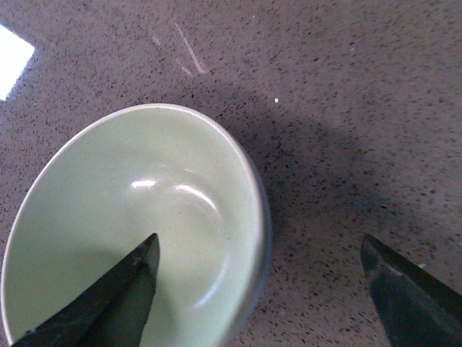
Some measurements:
| L/R offset to the green bowl at (156, 168) | 6 cm left |
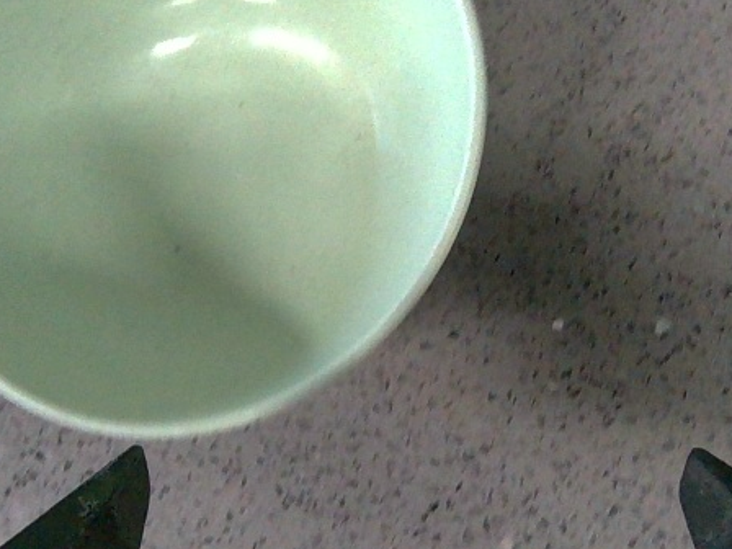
| L/R offset to the green bowl at (180, 146) | 6 cm left |
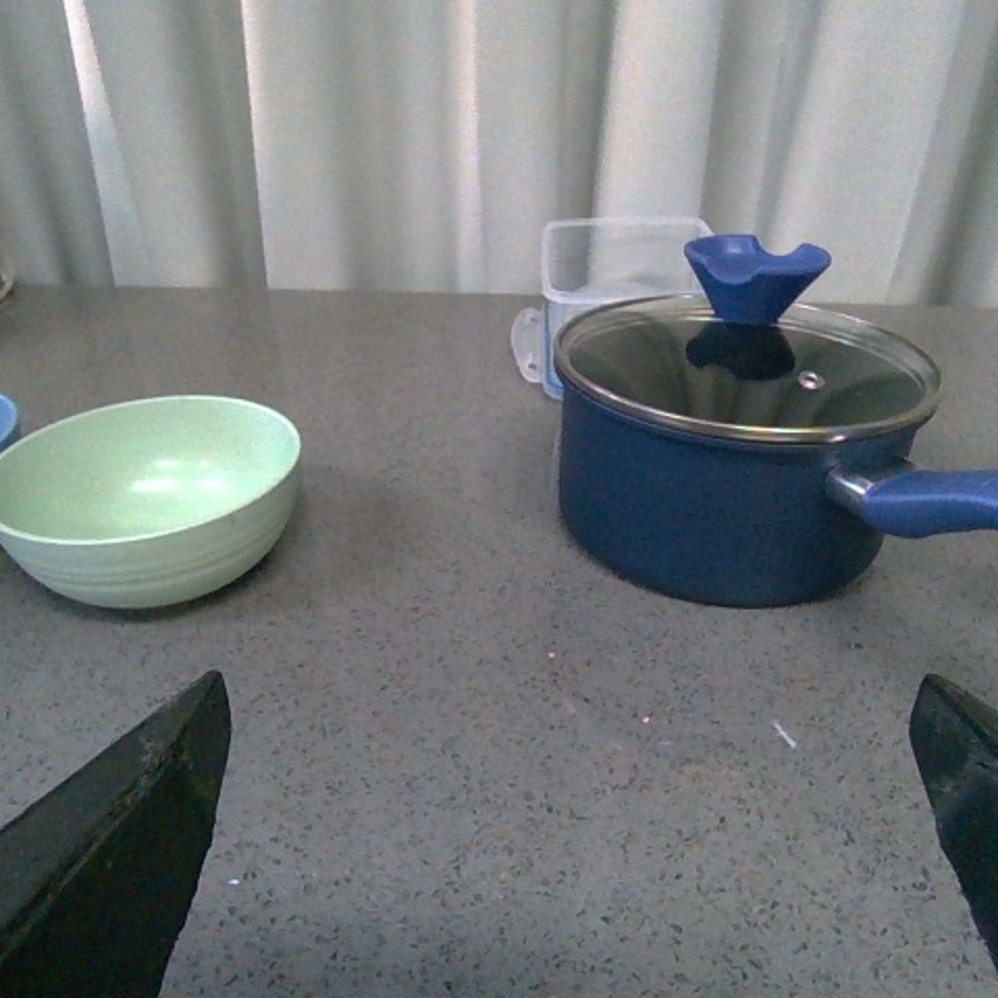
| L/R offset to the green bowl at (134, 504) | 19 cm left |
